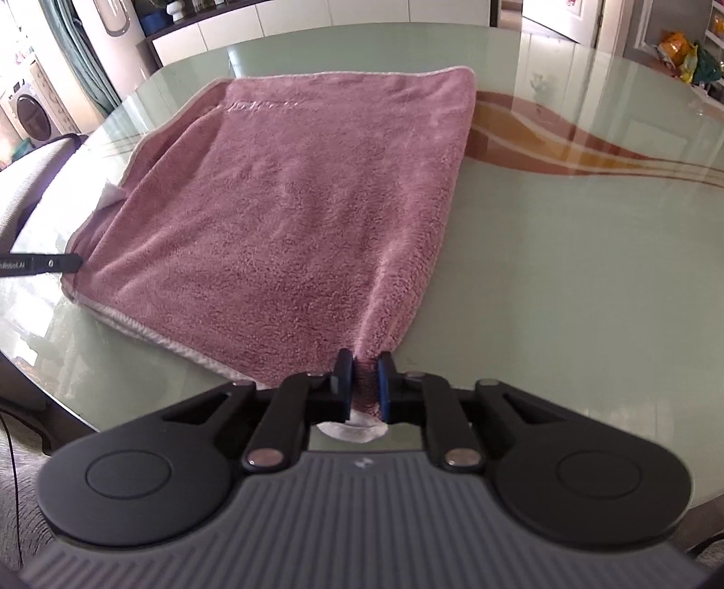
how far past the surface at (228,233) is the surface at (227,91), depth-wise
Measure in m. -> 0.134
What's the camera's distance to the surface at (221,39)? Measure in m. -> 1.435
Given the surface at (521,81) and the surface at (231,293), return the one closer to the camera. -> surface at (231,293)
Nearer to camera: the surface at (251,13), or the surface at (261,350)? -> surface at (261,350)
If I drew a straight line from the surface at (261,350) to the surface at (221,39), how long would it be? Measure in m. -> 2.036
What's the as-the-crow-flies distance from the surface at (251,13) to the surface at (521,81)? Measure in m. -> 1.701
